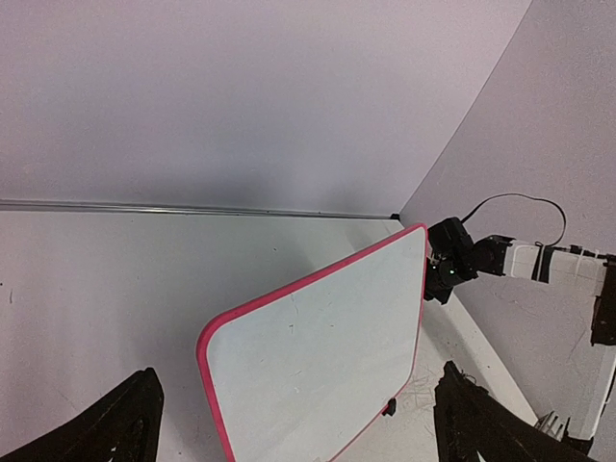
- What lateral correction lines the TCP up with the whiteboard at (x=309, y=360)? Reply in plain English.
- The lateral offset of the whiteboard at (x=309, y=360) from the gripper fingertips is 0.8 centimetres to the right.
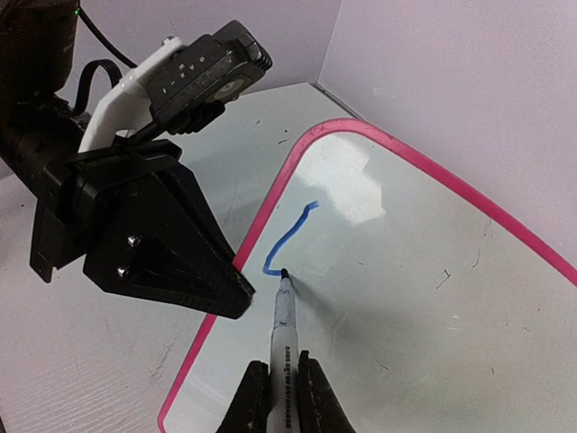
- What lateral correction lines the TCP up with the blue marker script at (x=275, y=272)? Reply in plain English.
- The lateral offset of the blue marker script at (x=275, y=272) from the gripper fingertips is 0.5 centimetres to the left.
